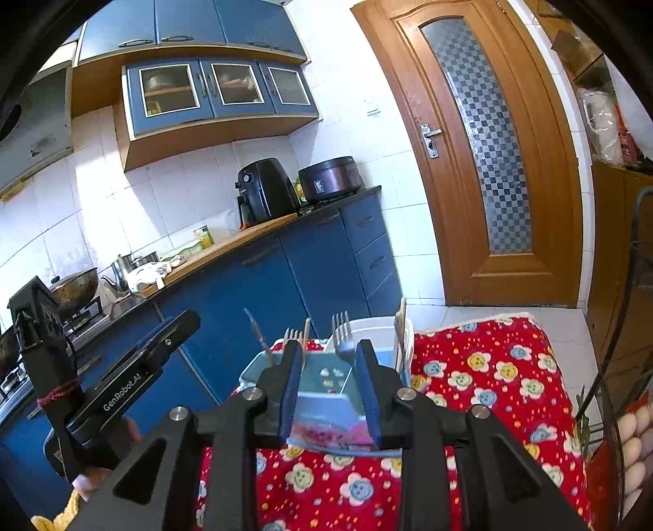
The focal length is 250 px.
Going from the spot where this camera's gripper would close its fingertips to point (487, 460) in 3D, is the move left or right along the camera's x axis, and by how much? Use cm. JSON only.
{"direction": "right", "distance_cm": 4.6}

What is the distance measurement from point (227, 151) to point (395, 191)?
966mm

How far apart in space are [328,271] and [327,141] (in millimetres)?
888

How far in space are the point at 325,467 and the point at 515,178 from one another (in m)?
1.305

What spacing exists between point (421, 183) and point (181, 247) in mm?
1242

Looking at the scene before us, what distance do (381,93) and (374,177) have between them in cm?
49.8

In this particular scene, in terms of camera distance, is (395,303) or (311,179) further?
(395,303)

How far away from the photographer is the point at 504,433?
0.056m

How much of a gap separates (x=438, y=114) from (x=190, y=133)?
3.735 feet

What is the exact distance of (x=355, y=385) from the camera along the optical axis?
0.838 feet

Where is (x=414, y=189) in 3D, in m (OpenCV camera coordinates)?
(0.471, -0.507, 1.226)

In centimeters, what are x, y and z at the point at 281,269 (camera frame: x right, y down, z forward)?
(-15.7, -4.9, 85.2)

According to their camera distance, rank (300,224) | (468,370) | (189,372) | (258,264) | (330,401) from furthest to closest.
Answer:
(300,224), (258,264), (189,372), (468,370), (330,401)

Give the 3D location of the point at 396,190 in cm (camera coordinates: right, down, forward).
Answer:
(38.2, -51.8, 129.4)

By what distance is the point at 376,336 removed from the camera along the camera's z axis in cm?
40.4

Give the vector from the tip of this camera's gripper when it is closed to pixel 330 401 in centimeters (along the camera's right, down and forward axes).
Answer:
(0.2, 7.2, 8.4)

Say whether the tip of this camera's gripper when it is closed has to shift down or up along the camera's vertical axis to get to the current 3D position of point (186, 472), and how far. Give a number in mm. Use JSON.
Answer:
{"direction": "down", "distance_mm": 21}

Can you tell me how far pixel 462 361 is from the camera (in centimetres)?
34.5

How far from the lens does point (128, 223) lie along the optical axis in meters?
0.815

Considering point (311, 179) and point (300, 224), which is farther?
point (311, 179)

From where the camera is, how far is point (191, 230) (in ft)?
3.451

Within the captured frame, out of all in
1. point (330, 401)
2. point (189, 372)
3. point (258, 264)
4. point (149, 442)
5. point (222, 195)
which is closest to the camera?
point (149, 442)

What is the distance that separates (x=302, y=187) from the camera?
1278 mm

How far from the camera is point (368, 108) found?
1117 millimetres

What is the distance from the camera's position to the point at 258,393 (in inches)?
3.18

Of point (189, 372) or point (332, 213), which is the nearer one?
point (189, 372)

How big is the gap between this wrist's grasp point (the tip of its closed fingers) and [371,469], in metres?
0.211
